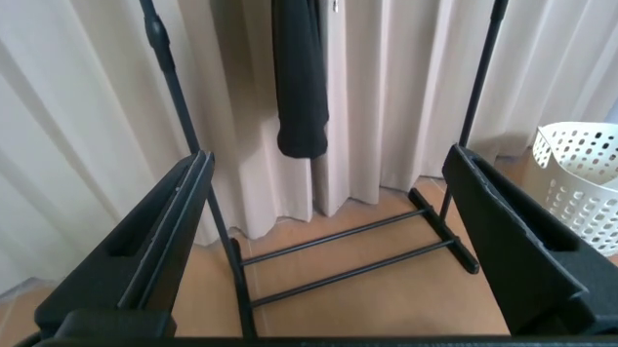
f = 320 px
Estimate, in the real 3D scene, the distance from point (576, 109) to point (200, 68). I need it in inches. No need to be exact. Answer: 61
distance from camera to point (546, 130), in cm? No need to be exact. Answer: 112
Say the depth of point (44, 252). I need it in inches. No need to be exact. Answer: 42
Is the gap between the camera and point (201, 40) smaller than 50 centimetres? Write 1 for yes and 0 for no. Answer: 0
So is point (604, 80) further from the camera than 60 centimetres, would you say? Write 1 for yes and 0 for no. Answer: 1
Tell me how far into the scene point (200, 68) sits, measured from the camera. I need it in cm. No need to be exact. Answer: 83
